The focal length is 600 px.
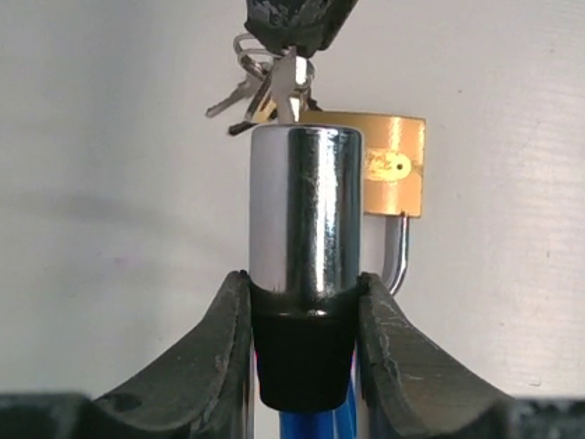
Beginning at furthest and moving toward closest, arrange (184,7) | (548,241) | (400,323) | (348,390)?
(184,7) → (548,241) → (348,390) → (400,323)

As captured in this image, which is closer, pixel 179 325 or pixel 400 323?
pixel 400 323

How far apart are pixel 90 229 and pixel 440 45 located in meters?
0.209

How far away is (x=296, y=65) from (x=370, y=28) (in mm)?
211

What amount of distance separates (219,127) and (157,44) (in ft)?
0.190

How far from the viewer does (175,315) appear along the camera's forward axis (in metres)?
0.308

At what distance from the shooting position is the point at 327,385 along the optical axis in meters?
0.126

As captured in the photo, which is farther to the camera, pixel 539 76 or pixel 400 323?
pixel 539 76

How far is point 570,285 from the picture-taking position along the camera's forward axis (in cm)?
30.1

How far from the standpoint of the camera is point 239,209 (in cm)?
31.3

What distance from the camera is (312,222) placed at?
120 millimetres

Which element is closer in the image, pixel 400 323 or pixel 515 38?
pixel 400 323

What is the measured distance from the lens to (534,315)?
30.0cm

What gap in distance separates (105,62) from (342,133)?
0.793 feet

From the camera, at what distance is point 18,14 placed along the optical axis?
32.9 cm

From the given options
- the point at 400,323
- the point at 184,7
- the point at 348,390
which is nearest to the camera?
the point at 400,323

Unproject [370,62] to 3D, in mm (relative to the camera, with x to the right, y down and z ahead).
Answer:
(42, -84, 318)

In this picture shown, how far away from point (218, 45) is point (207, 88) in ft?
0.081

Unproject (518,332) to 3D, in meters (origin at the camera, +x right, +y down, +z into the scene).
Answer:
(0.115, 0.057, 0.300)

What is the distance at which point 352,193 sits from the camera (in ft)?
0.404

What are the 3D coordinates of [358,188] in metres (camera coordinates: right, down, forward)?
(0.014, -0.007, 0.125)

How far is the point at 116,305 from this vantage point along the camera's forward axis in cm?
31.0

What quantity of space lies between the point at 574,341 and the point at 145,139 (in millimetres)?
244
